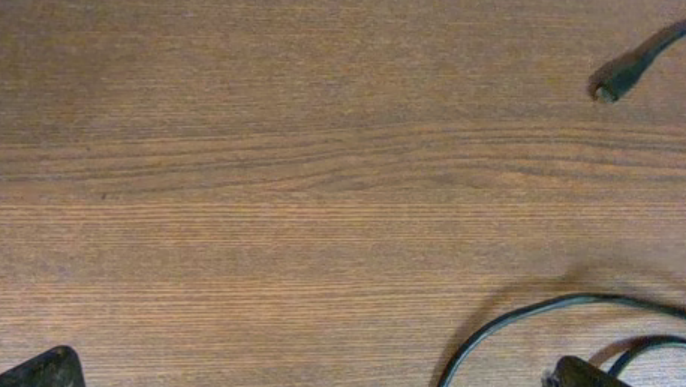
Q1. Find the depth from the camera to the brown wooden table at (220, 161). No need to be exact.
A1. 0.29 meters

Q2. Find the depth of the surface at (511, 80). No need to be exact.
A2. 0.32 meters

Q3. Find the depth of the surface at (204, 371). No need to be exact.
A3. 0.27 meters

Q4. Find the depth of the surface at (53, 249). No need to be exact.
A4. 0.27 meters

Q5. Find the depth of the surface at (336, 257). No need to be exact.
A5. 0.29 meters

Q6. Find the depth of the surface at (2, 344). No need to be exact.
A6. 0.26 meters

